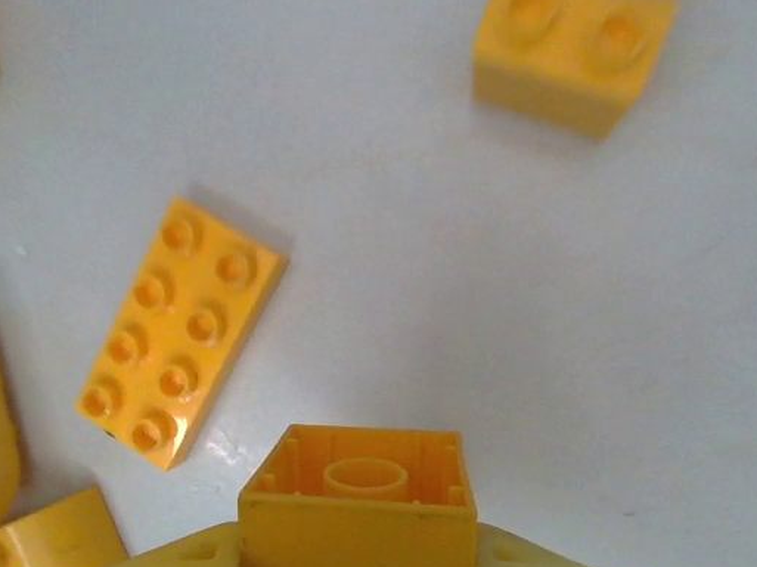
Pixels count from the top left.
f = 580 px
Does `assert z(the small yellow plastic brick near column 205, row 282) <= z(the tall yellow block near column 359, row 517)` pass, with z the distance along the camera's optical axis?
no

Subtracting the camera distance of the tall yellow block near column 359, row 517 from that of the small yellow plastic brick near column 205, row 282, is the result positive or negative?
positive

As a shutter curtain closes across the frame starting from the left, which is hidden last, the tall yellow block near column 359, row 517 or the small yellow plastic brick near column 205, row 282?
the tall yellow block

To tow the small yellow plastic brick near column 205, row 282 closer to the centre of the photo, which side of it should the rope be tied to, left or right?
right

